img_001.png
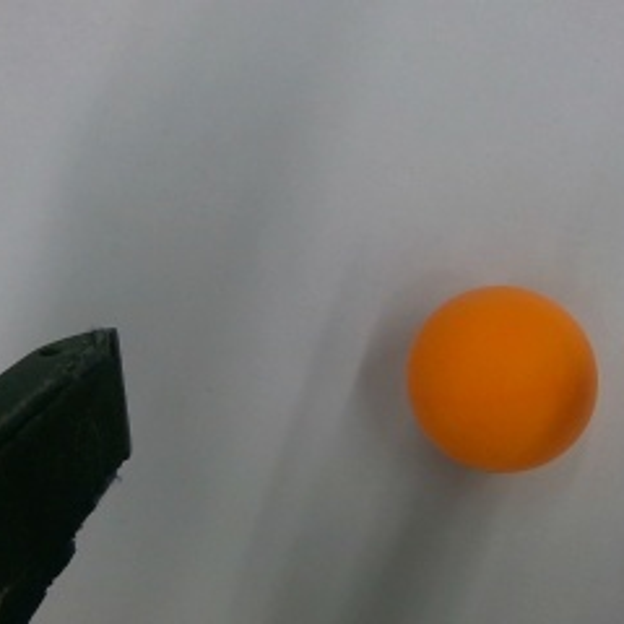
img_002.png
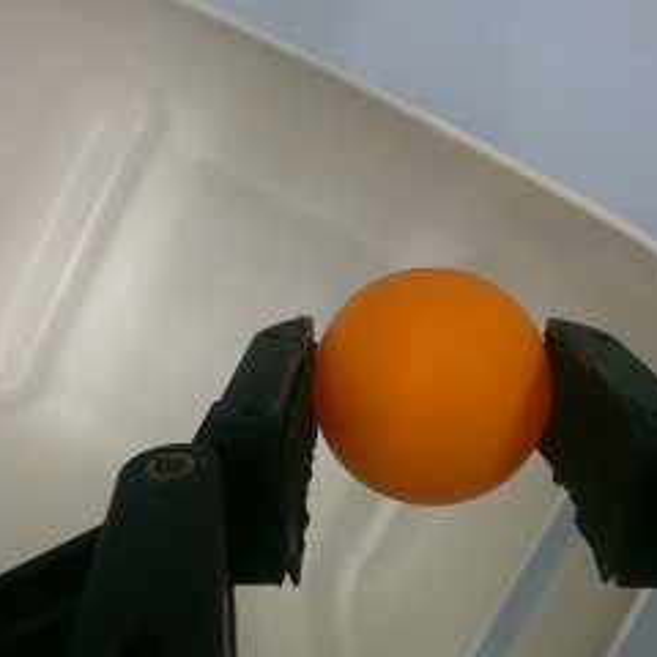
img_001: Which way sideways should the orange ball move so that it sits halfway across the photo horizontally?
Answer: left
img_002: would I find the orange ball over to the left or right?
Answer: right
